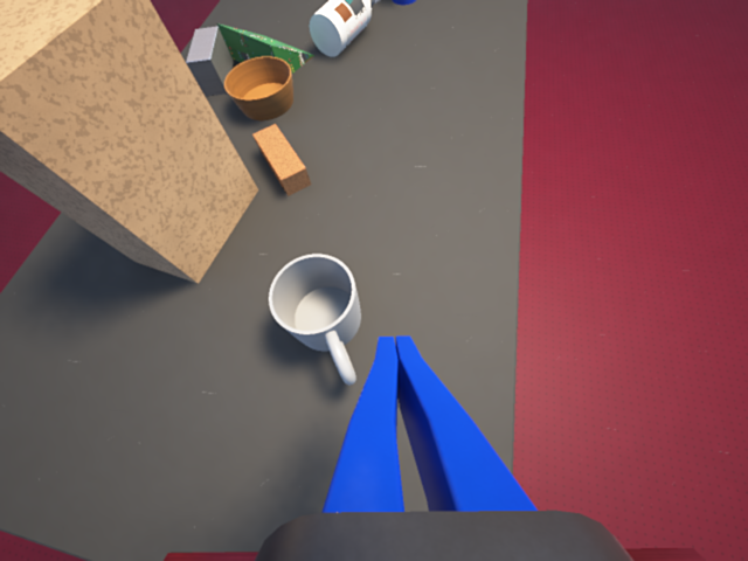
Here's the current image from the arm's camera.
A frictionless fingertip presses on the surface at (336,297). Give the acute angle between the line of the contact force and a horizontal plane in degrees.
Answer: About 90 deg.
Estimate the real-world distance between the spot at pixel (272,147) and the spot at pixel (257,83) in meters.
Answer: About 0.169 m.
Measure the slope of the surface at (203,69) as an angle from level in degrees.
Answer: About 90 deg.
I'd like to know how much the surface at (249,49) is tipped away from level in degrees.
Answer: About 90 deg.
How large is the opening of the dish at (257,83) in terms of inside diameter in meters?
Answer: About 0.089 m.
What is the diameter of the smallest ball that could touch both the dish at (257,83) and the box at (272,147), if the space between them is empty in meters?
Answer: About 0.043 m.
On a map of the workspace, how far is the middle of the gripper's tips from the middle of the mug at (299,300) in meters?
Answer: About 0.099 m.
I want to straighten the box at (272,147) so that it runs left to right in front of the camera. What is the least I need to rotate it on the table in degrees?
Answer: About 59 deg.
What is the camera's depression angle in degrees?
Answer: About 64 deg.
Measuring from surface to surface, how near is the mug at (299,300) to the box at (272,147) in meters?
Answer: About 0.132 m.
